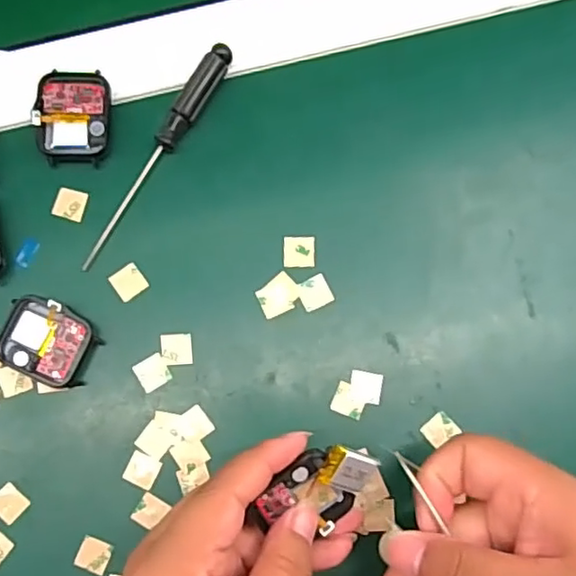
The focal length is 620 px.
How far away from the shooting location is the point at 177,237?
318 millimetres

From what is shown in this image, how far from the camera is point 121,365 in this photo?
302 mm

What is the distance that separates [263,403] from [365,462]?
2.67 inches

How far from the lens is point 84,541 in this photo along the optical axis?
0.282 m

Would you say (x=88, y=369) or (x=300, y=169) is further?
(x=300, y=169)

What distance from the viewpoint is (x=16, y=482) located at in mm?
286

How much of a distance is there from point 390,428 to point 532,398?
7.2cm

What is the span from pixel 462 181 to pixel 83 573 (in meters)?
0.278

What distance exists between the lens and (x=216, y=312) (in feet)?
1.020

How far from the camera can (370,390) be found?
0.308m

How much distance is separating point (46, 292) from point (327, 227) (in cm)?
14.6

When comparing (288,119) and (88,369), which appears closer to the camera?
(88,369)

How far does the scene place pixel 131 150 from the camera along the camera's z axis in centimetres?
32.3

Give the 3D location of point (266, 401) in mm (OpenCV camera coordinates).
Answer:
(-12, 58, 304)

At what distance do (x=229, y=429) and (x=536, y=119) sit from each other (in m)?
0.232

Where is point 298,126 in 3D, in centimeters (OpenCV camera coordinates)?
(0.4, -8.2, 33.4)

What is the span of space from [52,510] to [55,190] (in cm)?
16.3

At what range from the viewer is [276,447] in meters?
0.253

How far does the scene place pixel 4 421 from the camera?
29.2cm

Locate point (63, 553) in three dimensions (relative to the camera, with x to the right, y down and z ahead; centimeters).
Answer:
(-11.1, 13.1, 28.0)
